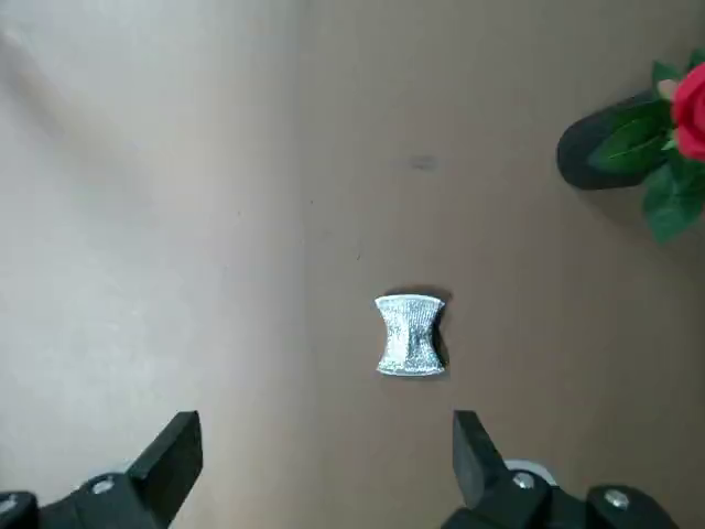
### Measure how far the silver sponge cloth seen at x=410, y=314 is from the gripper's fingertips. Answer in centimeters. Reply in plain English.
Distance from the claw tips to the silver sponge cloth is estimated at 44.3 centimetres.

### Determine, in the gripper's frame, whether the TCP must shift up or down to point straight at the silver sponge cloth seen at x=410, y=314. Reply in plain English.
For pointing at the silver sponge cloth seen at x=410, y=314, the required vertical shift in the gripper's own frame is down.

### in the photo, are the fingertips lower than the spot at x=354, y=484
No.

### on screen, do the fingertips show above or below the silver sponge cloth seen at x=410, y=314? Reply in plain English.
In the picture, the fingertips are below the silver sponge cloth seen at x=410, y=314.

